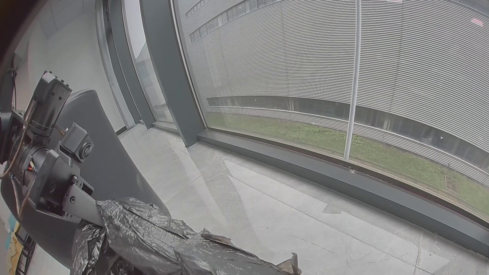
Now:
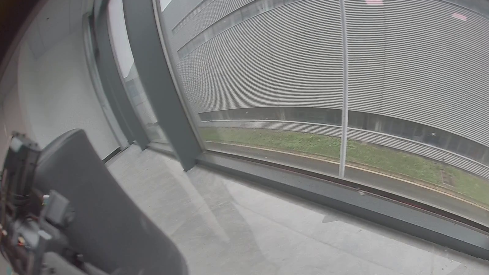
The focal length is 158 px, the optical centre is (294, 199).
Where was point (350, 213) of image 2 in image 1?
[340, 191]
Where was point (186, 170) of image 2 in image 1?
[188, 146]
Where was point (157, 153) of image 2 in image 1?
[161, 131]
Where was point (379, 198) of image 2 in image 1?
[369, 178]
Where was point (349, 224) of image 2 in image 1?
[337, 201]
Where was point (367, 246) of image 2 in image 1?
[353, 223]
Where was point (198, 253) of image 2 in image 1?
[188, 218]
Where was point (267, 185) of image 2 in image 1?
[262, 161]
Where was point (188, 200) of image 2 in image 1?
[186, 172]
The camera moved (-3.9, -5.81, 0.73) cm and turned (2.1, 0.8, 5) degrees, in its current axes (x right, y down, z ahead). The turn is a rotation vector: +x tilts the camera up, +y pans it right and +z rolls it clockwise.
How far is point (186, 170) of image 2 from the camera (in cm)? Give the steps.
In image 1: (188, 146)
Lens distortion: too large to triangulate
Depth by eye: about 77.0 cm
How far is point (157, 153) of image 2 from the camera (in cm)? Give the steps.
In image 1: (161, 131)
Lens distortion: too large to triangulate
Depth by eye: about 111.0 cm
